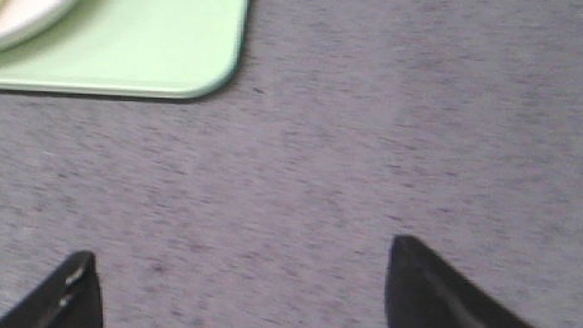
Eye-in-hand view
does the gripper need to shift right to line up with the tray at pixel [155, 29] Nope
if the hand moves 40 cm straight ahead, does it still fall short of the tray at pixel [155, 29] Nope
